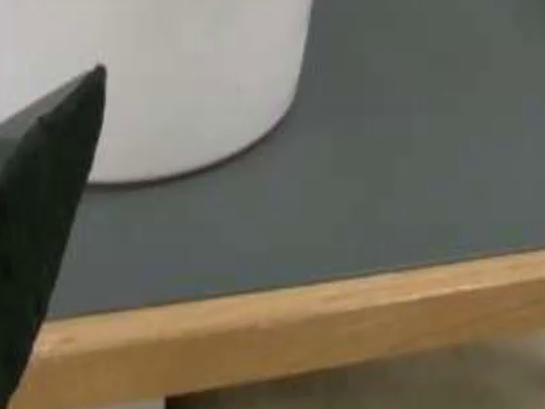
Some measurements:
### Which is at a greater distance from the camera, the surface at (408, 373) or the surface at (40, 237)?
surface at (408, 373)

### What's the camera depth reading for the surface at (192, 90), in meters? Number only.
0.292

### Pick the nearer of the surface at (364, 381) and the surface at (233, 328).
surface at (233, 328)

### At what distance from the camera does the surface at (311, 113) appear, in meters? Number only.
0.368

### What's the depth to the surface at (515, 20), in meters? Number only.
0.477

